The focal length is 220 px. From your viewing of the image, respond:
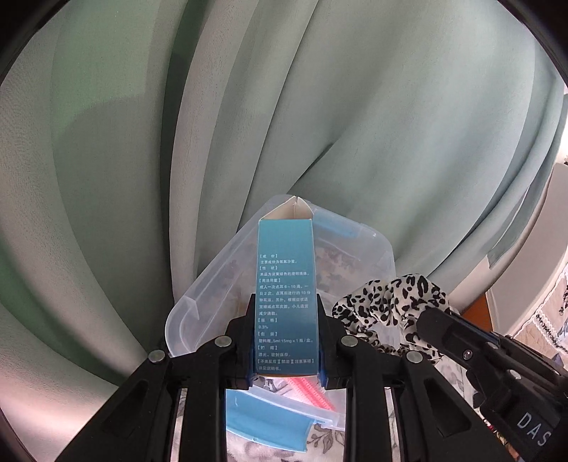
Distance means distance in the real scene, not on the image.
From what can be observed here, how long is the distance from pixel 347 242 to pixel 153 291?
0.383 meters

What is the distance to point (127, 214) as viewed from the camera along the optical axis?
0.244 metres

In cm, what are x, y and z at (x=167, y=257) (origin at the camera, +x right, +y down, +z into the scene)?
(-21.6, 2.6, 36.9)

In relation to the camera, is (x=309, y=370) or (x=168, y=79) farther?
(x=168, y=79)

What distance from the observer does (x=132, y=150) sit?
0.197 meters

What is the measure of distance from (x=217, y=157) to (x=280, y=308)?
250mm

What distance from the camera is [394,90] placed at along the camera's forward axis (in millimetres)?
243

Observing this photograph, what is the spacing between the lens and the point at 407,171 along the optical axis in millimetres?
335

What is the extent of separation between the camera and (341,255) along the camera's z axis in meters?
0.388

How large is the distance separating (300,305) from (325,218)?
0.289m

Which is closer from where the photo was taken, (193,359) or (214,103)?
(193,359)

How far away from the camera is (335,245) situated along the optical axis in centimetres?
37.8

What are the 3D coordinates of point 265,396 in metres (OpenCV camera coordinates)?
(-0.012, 0.109, 0.128)

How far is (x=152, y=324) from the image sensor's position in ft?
1.375

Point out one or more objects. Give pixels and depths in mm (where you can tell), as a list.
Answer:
- upright blue medicine box [286,284]: 88 mm
- clear plastic container [199,305]

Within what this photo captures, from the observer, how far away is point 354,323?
14.1 cm

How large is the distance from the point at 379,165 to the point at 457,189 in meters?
0.175

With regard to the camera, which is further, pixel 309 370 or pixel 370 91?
pixel 370 91
